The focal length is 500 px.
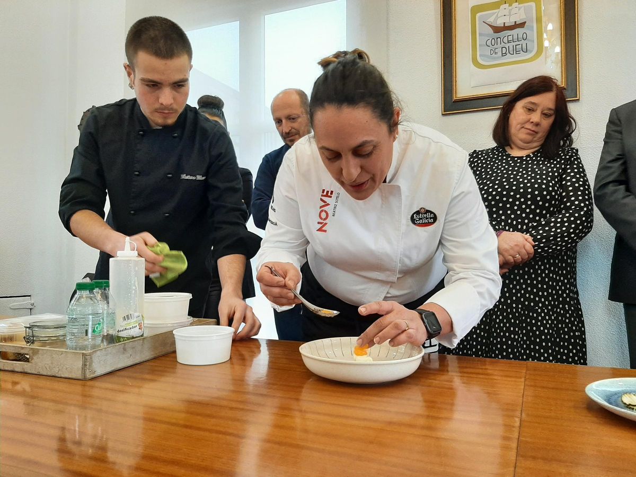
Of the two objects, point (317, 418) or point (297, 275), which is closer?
point (317, 418)

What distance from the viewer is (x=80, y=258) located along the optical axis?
12.7ft

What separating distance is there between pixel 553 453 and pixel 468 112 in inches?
86.8

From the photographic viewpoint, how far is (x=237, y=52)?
3484 millimetres

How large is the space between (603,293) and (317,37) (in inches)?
87.7

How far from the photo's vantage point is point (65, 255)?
3.84m

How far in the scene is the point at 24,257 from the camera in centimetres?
351

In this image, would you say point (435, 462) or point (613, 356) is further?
point (613, 356)

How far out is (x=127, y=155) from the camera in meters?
1.74

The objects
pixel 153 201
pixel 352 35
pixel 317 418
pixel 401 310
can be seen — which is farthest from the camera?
pixel 352 35

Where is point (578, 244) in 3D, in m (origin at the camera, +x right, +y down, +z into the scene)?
(1.24, 0.03, 2.37)

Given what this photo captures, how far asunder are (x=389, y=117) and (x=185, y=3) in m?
3.11

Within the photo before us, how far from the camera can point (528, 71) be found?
2488mm

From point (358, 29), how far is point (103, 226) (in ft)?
6.68

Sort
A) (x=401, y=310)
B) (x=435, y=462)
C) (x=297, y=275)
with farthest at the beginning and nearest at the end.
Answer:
(x=297, y=275) > (x=401, y=310) > (x=435, y=462)

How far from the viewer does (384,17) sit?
2785 mm

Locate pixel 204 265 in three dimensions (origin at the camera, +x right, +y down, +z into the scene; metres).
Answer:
(-0.42, 0.10, 1.84)

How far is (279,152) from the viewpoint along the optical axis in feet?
8.45

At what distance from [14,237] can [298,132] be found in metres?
2.26

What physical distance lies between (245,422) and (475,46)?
2416 millimetres

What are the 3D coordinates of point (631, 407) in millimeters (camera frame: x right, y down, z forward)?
(475, 256, 756)

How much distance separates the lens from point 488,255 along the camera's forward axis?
1.27 m

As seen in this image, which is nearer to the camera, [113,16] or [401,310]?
[401,310]
